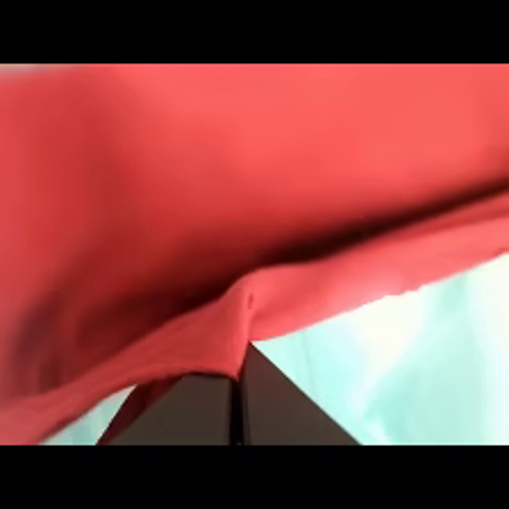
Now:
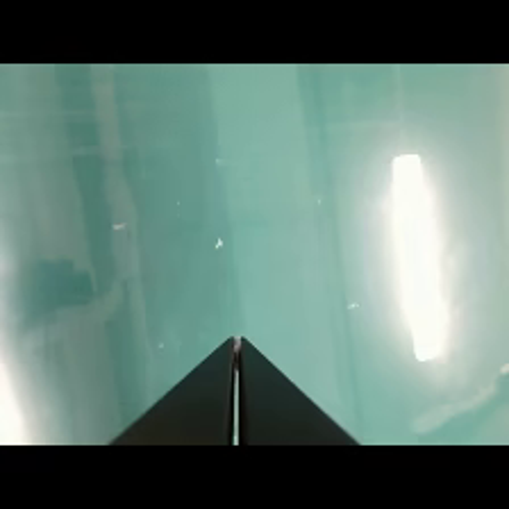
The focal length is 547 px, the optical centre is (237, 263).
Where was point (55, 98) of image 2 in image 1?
out of view
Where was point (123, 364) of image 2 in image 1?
out of view
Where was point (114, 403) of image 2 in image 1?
out of view
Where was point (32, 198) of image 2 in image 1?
out of view
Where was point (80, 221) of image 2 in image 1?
out of view
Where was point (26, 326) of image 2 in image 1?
out of view
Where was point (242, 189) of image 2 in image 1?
out of view
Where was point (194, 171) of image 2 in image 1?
out of view
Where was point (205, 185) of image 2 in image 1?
out of view
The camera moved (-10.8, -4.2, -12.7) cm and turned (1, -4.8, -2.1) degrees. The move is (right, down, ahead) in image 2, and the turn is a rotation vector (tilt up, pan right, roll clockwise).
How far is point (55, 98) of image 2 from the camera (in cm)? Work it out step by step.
Same point in image 1: out of view, so can't triangulate
Depth by eye ≈ 36.0 cm
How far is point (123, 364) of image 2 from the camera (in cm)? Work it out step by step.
Same point in image 1: out of view, so can't triangulate
Depth by eye ≈ 38.7 cm
